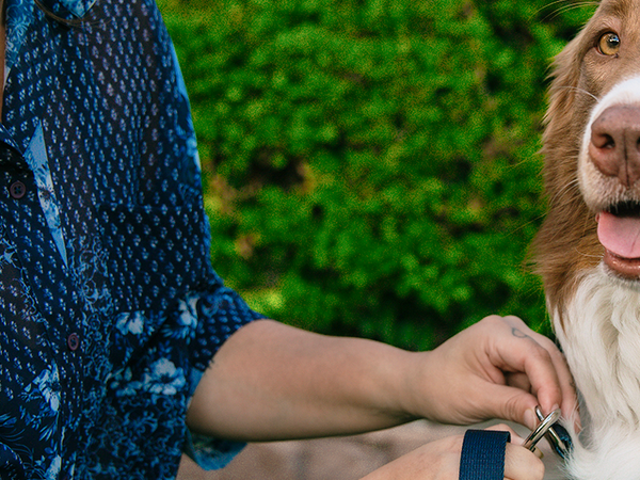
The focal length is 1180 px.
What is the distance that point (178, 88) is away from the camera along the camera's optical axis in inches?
101

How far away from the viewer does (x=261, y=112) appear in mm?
5502

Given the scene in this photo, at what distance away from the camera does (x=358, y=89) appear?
5389 mm

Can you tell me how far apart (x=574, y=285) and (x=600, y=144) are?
36cm

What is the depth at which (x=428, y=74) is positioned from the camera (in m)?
5.26

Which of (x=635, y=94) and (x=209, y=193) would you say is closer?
(x=635, y=94)

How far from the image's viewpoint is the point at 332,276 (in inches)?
222

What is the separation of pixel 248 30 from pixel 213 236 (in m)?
0.98

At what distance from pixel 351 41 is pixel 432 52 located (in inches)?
14.6

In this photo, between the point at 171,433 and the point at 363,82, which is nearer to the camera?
the point at 171,433

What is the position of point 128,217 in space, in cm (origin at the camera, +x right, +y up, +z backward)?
(-36, 4, -237)

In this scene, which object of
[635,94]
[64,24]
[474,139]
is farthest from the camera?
[474,139]

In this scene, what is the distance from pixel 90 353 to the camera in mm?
2192

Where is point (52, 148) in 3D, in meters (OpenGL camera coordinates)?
(-0.46, 0.16, -2.16)

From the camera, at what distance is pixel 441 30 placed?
17.2ft

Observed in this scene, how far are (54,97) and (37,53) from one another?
0.26 ft

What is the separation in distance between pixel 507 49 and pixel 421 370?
129 inches

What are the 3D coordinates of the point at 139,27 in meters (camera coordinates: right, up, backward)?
(-0.35, 0.42, -2.47)

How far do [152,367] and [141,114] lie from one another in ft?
1.65

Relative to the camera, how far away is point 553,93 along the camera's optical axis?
2428mm

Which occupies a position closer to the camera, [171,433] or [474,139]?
[171,433]

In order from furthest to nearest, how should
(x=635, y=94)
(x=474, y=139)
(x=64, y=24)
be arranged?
(x=474, y=139), (x=64, y=24), (x=635, y=94)

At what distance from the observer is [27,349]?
6.51 ft
